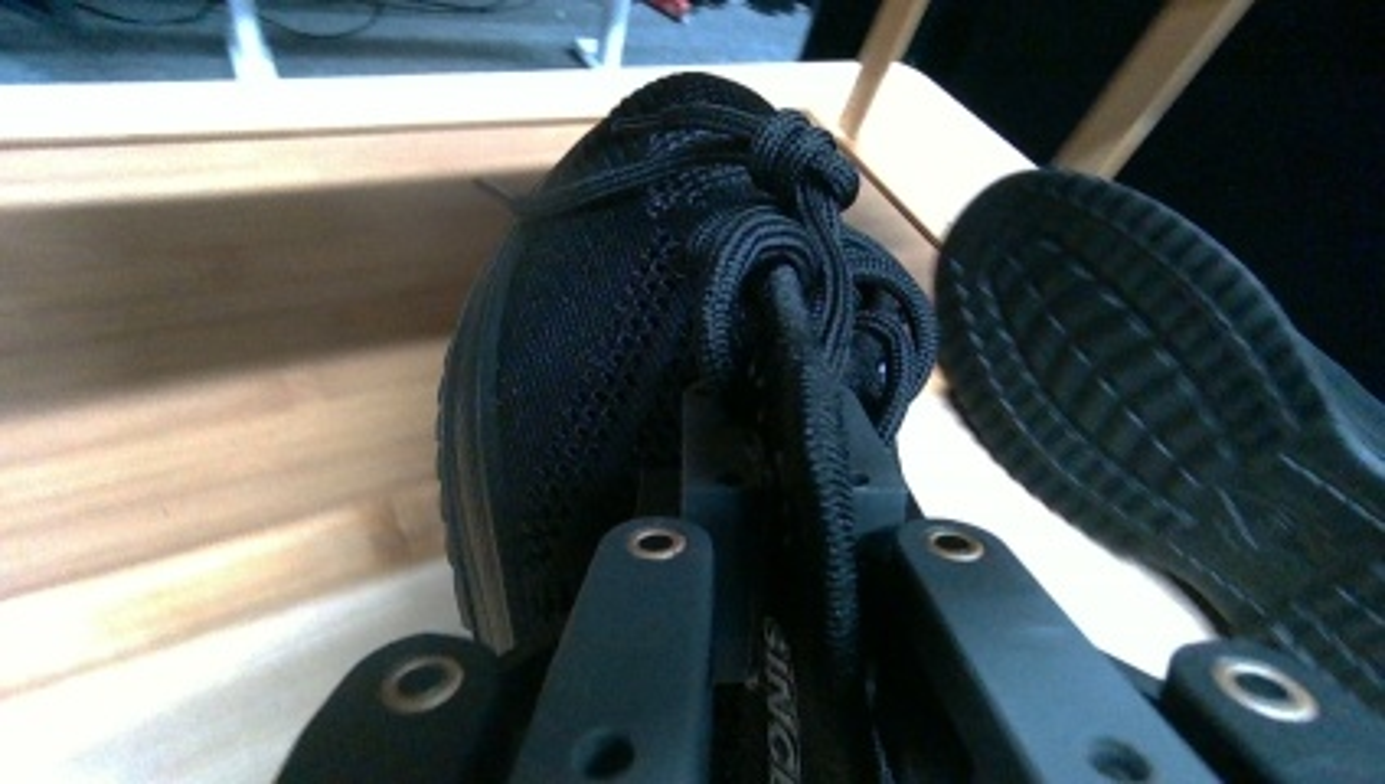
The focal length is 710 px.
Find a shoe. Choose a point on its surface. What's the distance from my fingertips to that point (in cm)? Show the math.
Where the fingertips would meet: at (753, 439), depth ≈ 11.4 cm
Shoe: at (1161, 409), depth ≈ 25.1 cm
Forward = object depth − fingertip depth = 25.1 − 11.4 = 13.7 cm
Right of the fingertips ≈ 15.7 cm
Down from the fingertips ≈ -0.1 cm
Straight-line distance = √(forward² + right² + down²) = √(13.7² + 15.7² + (-0.1)²) = 20.8 cm
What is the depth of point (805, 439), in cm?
8.3
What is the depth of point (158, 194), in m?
0.262
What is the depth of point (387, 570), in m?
0.201
